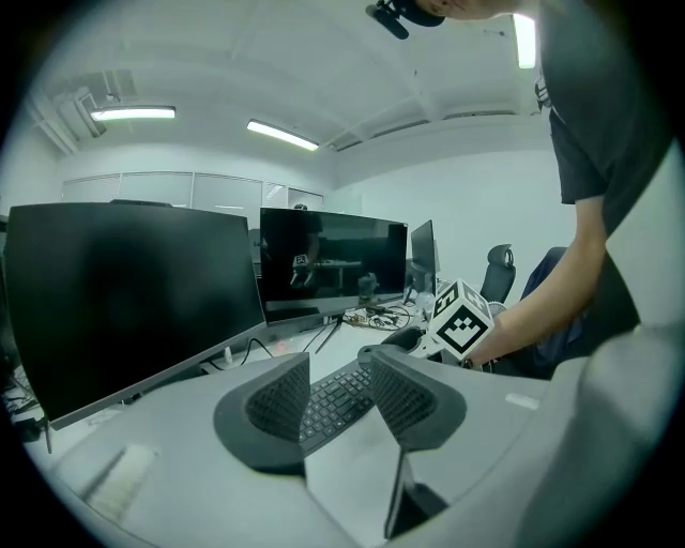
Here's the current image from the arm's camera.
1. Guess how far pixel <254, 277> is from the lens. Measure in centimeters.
42.0 cm
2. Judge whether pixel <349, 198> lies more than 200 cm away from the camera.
yes
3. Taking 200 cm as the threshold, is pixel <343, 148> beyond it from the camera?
yes
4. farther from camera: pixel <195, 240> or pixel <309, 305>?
pixel <309, 305>
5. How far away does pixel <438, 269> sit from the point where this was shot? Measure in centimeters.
141.9 cm
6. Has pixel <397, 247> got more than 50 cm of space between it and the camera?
yes
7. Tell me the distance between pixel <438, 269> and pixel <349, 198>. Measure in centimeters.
258.2 cm
